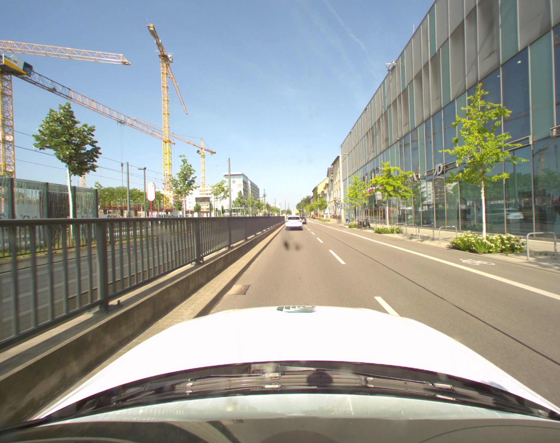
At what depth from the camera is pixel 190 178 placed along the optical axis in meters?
20.7

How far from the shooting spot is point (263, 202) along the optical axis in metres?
69.7

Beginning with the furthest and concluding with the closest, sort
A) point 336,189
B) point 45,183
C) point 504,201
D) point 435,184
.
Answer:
1. point 336,189
2. point 435,184
3. point 504,201
4. point 45,183

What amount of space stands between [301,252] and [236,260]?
10.3ft

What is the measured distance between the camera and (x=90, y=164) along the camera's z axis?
1059 cm

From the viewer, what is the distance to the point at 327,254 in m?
9.16

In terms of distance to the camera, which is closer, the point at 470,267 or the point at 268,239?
the point at 470,267

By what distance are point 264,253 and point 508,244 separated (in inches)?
358

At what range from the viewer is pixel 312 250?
10120 mm

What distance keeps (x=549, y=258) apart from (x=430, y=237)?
287 inches

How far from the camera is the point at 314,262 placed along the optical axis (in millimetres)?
7580

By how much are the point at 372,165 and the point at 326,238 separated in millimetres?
22709

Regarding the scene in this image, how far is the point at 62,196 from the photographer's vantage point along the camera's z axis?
11.2 m

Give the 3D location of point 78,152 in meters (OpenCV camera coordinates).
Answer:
(-8.39, -2.85, 10.35)

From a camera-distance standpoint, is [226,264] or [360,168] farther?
[360,168]

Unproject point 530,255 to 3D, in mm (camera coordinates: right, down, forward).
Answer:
(8495, 1137, 7639)

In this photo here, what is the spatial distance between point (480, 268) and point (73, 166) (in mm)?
15009

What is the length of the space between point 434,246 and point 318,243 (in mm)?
5552

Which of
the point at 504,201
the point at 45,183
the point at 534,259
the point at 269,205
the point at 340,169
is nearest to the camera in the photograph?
the point at 534,259

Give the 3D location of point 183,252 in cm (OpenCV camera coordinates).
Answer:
(-180, 57, 460)

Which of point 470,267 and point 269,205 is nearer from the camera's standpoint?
point 470,267

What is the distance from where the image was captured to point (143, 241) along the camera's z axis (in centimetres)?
339

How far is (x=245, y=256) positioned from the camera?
27.7ft
